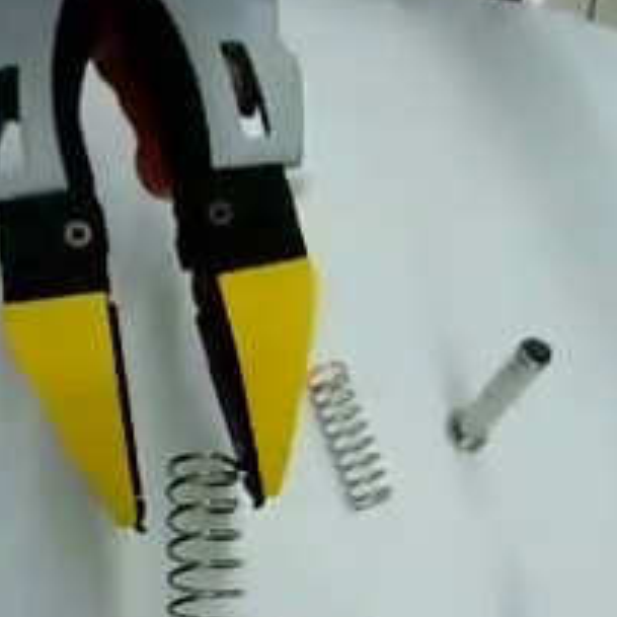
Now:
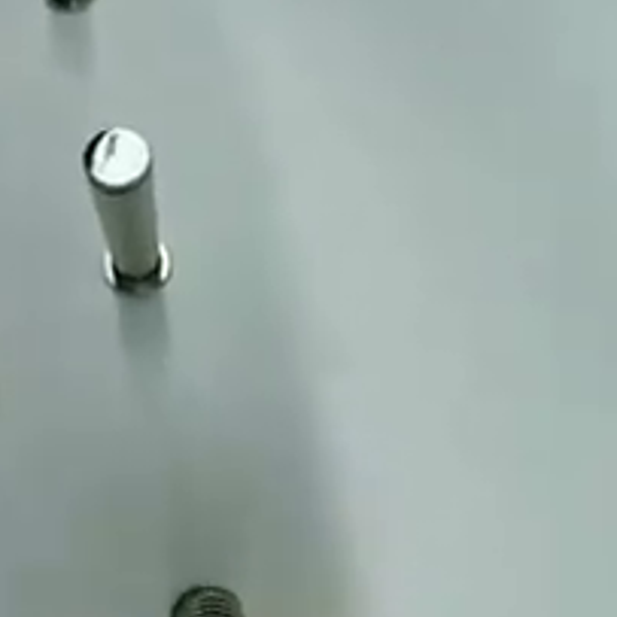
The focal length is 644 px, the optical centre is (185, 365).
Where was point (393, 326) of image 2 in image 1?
out of view
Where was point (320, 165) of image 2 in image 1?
out of view
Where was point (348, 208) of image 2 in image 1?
out of view
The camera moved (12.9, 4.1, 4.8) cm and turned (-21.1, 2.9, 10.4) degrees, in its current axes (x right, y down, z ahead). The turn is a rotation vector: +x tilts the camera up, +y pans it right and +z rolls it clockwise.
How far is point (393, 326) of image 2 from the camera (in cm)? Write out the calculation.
In image 1: out of view, so can't triangulate
Depth by eye ≈ 15.1 cm
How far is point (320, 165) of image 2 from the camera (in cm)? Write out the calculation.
In image 1: out of view, so can't triangulate
Depth by eye ≈ 16.0 cm
